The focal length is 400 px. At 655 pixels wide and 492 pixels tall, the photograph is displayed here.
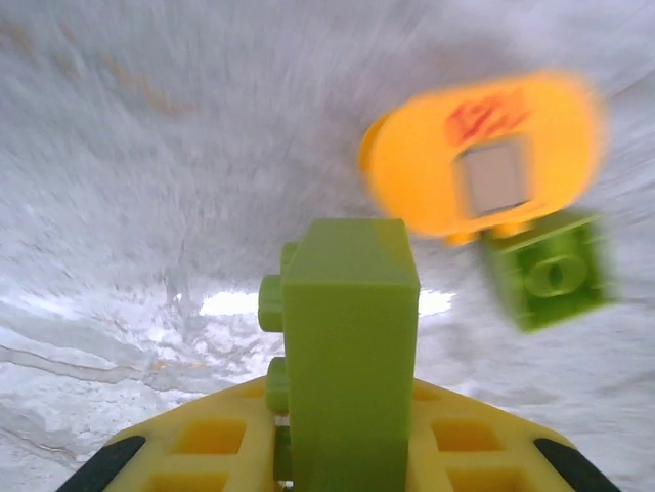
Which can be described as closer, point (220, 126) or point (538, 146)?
point (538, 146)

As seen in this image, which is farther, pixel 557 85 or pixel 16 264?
pixel 16 264

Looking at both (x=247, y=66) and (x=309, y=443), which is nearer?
(x=309, y=443)

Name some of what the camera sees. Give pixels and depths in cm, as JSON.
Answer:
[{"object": "orange oval lego", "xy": [482, 154], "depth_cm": 10.7}, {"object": "lime green lego", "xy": [348, 309], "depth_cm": 5.3}, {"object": "small green lego", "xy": [553, 272], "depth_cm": 12.9}]

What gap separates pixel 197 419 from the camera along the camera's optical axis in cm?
7.0

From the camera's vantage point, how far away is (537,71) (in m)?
0.132

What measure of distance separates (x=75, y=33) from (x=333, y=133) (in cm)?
8.6

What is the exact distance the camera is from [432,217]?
0.364 ft

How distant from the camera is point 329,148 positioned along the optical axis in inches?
5.35

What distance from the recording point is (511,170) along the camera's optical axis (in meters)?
0.108

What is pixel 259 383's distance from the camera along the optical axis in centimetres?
8.3

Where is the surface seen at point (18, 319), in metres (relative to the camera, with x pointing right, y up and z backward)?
(-0.116, -0.027, -0.146)

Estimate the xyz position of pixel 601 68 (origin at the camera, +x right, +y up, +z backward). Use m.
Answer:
(0.090, 0.060, -0.133)

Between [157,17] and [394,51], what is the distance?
2.97 inches

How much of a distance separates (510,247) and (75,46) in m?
0.150

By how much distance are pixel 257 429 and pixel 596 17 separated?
0.514ft

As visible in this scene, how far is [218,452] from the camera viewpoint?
71 mm

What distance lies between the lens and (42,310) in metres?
0.146
